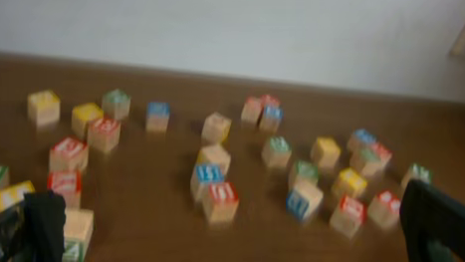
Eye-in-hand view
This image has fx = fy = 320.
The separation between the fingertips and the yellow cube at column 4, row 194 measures 29.0 centimeters.
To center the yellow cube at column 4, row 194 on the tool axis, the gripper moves 20.1 centimeters left and 14.3 centimeters down.
